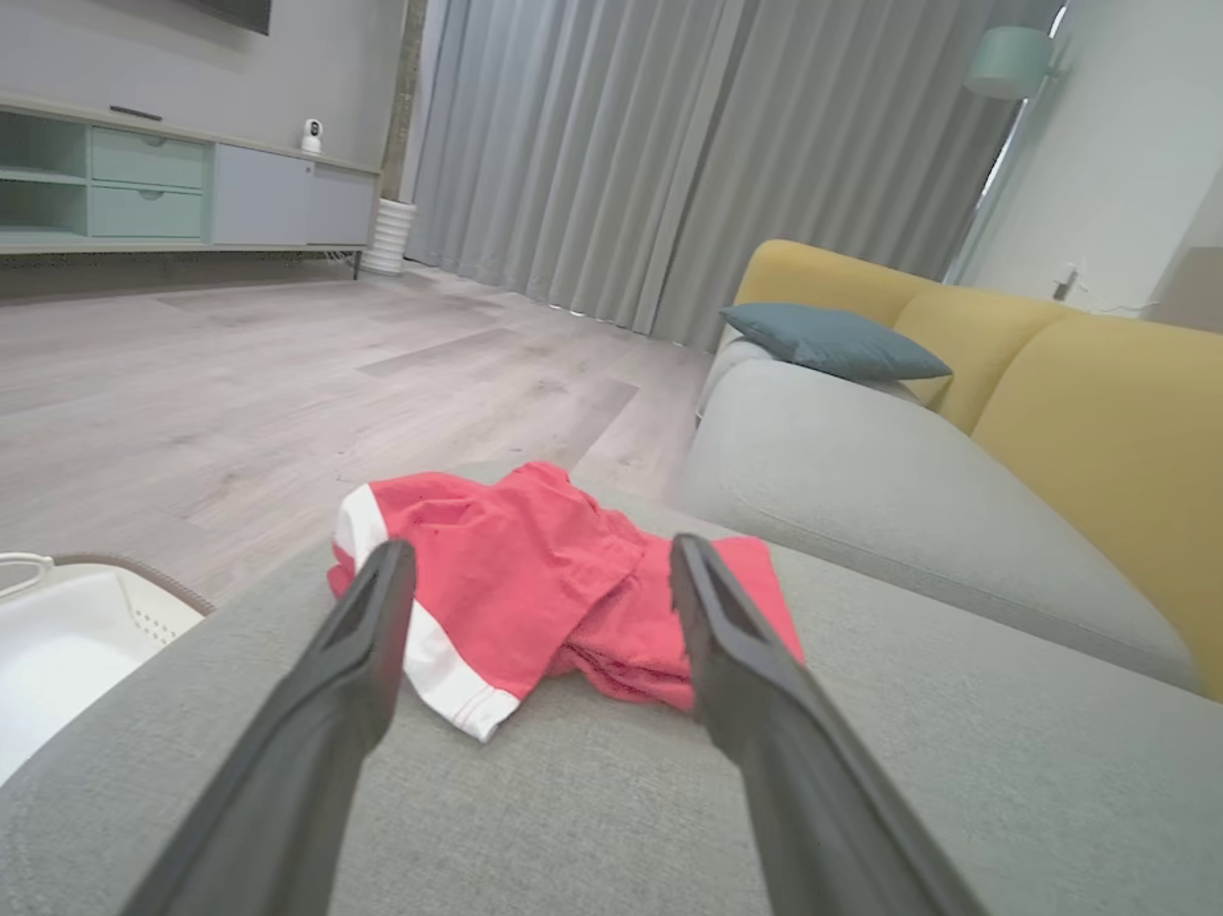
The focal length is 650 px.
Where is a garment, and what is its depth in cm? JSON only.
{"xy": [541, 570], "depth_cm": 32.4}
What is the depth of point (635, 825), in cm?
25.7
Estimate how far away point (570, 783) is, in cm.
26.9
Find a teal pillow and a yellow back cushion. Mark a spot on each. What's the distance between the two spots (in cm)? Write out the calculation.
Teal pillow: pixel (823, 339), depth: about 169.0 cm
Yellow back cushion: pixel (1193, 438), depth: about 83.9 cm
Offset in the image plane: about 36.9 cm
Depth offset = 169.0 - 83.9 = 85.1 cm
Total distance = sqrt(offset in the image plane^2 + depth offset^2) = sqrt(36.9^2 + 85.1^2) = 92.8 cm
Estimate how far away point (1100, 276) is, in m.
1.805
